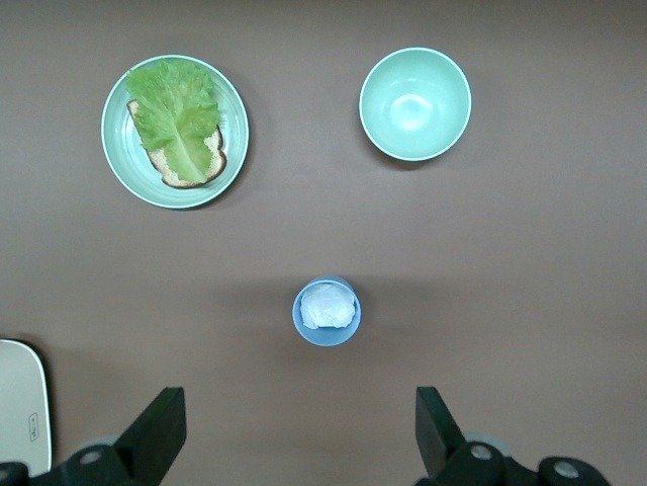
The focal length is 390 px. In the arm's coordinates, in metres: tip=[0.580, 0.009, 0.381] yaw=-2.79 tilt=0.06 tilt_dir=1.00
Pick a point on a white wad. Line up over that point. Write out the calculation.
White wad: at (328, 305)
Where the gripper would land: (332, 257)
Gap right in the image ≈ -0.005 m
Gap up in the image ≈ -0.051 m
Image right, in the arm's axes = (cos(yaw), sin(yaw)) = (cos(-2.79), sin(-2.79)) = (-0.939, -0.344)
Image up, in the arm's axes = (-sin(yaw), cos(yaw)) = (0.344, -0.939)
Move = gap right · image right + gap up · image up = -0.005 · (-0.939, -0.344) + (-0.051) · (0.344, -0.939) = (-0.013, 0.050) m
Goal = tip + move = (0.580, 0.009) + (-0.013, 0.050) = (0.567, 0.059) m
Distance to move = √((-0.013)² + 0.050²) = 0.052 m
Lined up before the move (within 0.02 m)? 0.052 ≥ 0.02, so no
